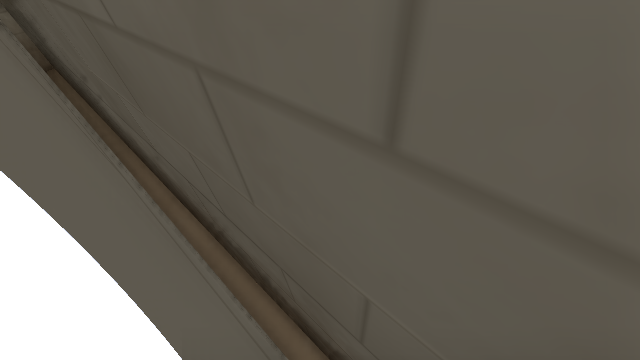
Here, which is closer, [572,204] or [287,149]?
[572,204]

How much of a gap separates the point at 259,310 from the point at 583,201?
1.188 metres

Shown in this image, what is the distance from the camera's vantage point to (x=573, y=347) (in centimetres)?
12.7

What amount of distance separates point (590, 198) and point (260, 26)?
0.165m

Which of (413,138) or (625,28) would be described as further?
(413,138)

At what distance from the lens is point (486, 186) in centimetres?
10.8

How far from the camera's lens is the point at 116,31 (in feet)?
1.159

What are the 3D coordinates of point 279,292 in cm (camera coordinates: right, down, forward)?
(-12.5, 34.8, 80.6)

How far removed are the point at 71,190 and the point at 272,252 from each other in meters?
0.511

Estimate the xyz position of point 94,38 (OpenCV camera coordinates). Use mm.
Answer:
(-417, -261, 481)

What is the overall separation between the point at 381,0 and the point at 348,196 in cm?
12.2

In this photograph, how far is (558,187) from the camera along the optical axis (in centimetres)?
9.0

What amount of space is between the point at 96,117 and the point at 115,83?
2301mm

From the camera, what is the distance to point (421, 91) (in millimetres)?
103

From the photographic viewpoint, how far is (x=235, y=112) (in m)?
0.239

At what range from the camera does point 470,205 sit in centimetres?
11.9

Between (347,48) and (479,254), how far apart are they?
0.394 ft

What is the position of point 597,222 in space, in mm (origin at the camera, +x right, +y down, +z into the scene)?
(93, 14, 88)

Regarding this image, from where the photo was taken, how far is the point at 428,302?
0.199 meters

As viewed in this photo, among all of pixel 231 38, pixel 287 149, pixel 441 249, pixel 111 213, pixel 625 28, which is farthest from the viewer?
pixel 287 149

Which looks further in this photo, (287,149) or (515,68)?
(287,149)

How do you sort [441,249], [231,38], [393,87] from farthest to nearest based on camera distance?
[231,38] > [441,249] > [393,87]

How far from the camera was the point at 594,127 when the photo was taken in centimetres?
7.4
